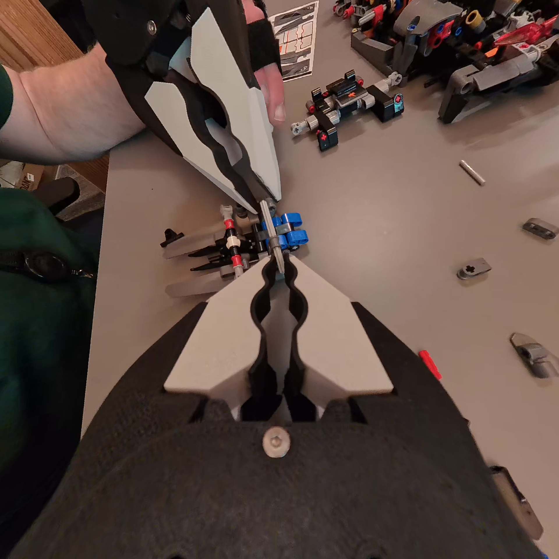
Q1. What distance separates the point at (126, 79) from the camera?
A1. 15.3 cm

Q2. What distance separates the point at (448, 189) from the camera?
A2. 16.7 cm

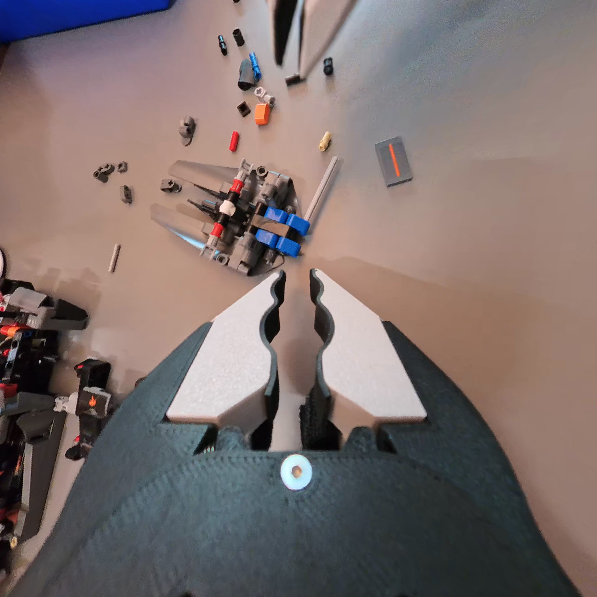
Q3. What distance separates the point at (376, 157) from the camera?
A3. 17.0 cm

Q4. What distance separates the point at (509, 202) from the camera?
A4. 14.6 cm

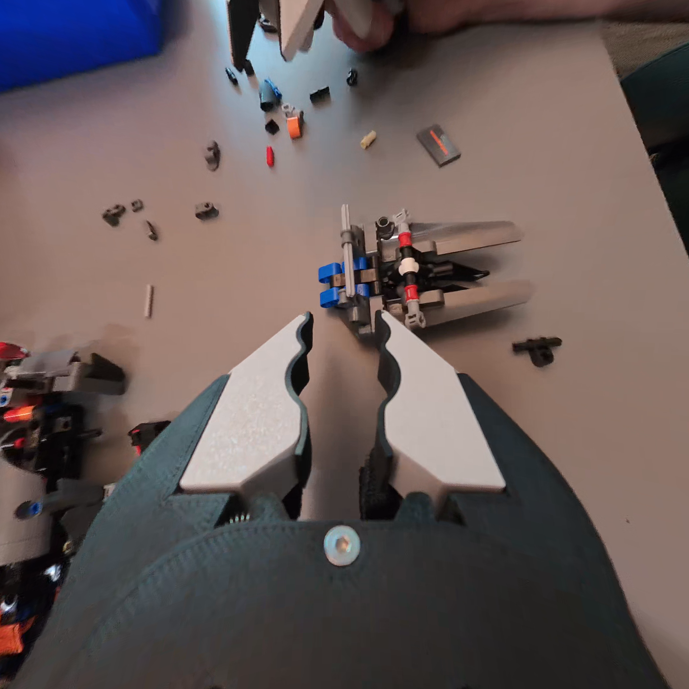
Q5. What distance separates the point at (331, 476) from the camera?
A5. 15.8 cm

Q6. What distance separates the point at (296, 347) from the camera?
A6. 10.6 cm

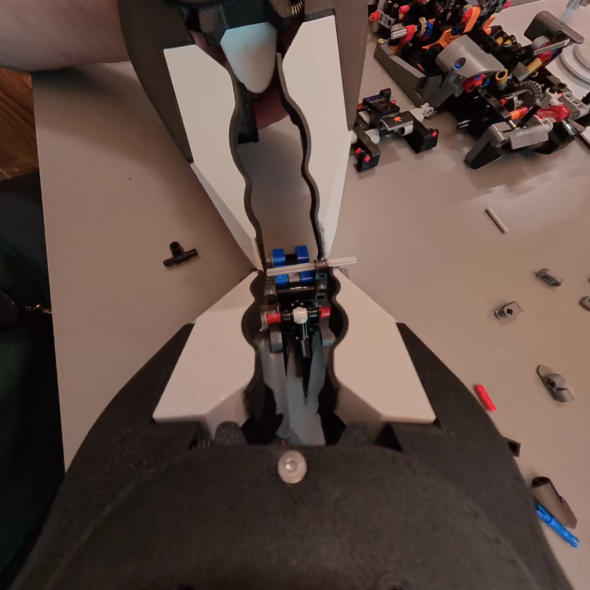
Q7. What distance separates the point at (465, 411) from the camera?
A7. 6.4 cm

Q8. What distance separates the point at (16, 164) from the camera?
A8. 53.5 cm

